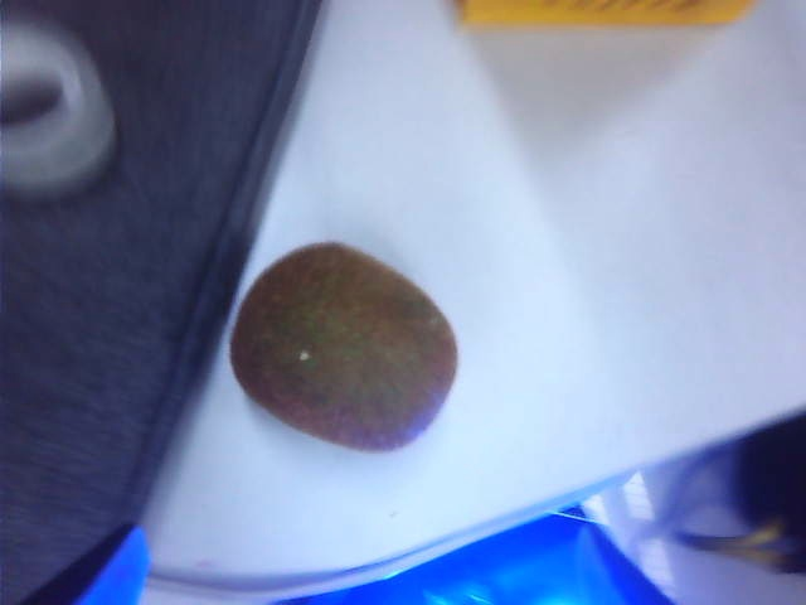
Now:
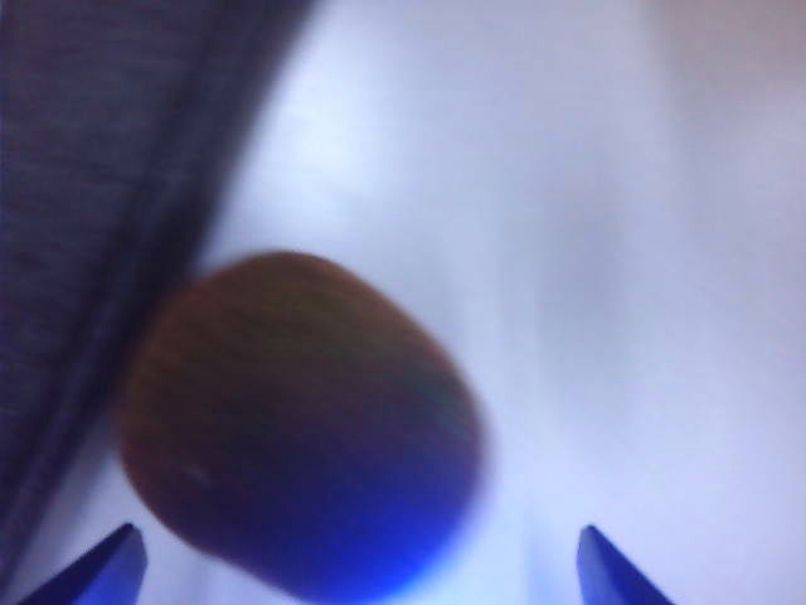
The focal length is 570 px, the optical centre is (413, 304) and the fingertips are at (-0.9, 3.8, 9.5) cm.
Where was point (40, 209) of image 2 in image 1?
[156, 241]
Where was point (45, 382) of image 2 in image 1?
[170, 350]
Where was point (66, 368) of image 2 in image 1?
[183, 339]
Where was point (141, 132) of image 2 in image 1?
[216, 188]
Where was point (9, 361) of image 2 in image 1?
[147, 338]
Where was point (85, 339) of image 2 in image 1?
[190, 321]
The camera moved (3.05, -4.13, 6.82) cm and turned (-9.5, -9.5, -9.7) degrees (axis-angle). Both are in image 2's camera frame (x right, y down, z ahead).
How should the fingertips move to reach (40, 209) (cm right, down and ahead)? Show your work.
In image 1: (156, 241)
Lens distortion: small
Without the rotation = (156, 241) rotated by (9.5, 9.5, 9.7) degrees = (277, 115)
Shift in x = 277 - 40 = 237 px
Pixels from centre = 277 - 413 = -136 px
Depth = (focal length * move right - pixels from centre * move ahead) / shift = (570 * 3.05 - (-136) * 6.82) / 237 = (1738.5 - (-927.52)) / 237 = 2666.02 / 237 = 11.2 cm
Right of the camera = (x - centre x) * depth / focal length = (40 - 413) * 11.2 / 570 = -7.3 cm
Down from the camera = (y - centre y) * depth / focal length = (209 - 304) * 11.2 / 570 = -1.9 cm
From the fingertips = (right, down, depth) - fingertips = (-7.3, -1.9, 11.2) - (-0.9, 3.8, 9.5) = (-6.4, -5.7, 1.7) cm
Between the fingers? no
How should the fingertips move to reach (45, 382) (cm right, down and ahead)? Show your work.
In image 1: (170, 350)
Lens distortion: small
Without the rotation = (170, 350) rotated by (9.5, 9.5, 9.7) degrees = (278, 224)
Shift in x = 278 - 45 = 233 px
Pixels from centre = 278 - 413 = -135 px
Depth = (focal length * move right - pixels from centre * move ahead) / shift = (570 * 3.05 - (-135) * 6.82) / 233 = (1738.5 - (-920.7)) / 233 = 2659.2 / 233 = 11.4 cm
Right of the camera = (x - centre x) * depth / focal length = (45 - 413) * 11.4 / 570 = -7.4 cm
Down from the camera = (y - centre y) * depth / focal length = (382 - 304) * 11.4 / 570 = 1.6 cm
From the fingertips = (right, down, depth) - fingertips = (-7.4, 1.6, 11.4) - (-0.9, 3.8, 9.5) = (-6.5, -2.2, 1.9) cm
Between the fingers? no
